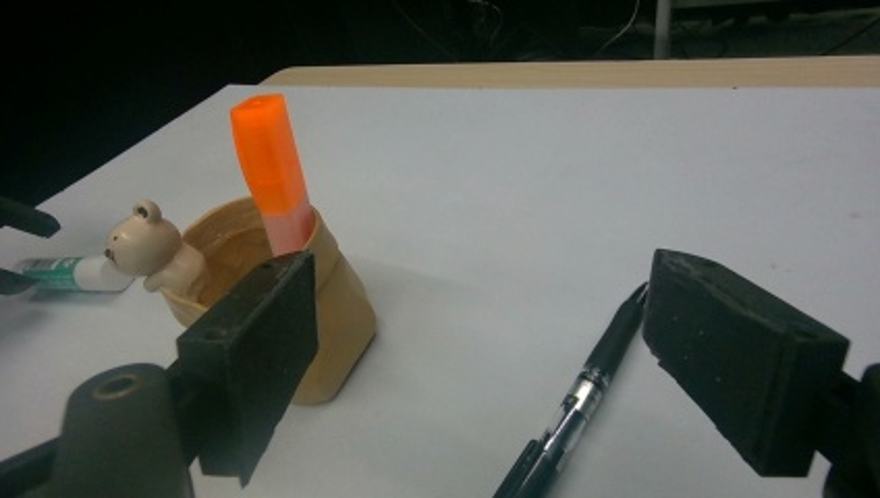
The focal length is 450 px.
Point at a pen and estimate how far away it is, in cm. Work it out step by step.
Pixel: (536, 469)
Edges: (569, 389), (596, 407)
Span in the image = √((596 - 569)² + (407 - 389)²) = 32 px
Physical span ≈ 1.2 cm
Depth = focal length · physical span / span in the image = 450 · 1.2 / 32 = 16.9 cm
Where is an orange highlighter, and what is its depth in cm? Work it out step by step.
Pixel: (260, 121)
Edges: (246, 180), (300, 166)
Span in the image = √((300 - 246)² + (180 - 166)²) = 56 px
Physical span ≈ 2.0 cm
Depth = focal length · physical span / span in the image = 450 · 2.0 / 56 = 16.1 cm
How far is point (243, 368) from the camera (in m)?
0.067
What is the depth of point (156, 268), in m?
0.176
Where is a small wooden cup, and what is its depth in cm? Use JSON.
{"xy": [227, 233], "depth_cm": 21.8}
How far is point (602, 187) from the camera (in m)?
0.271
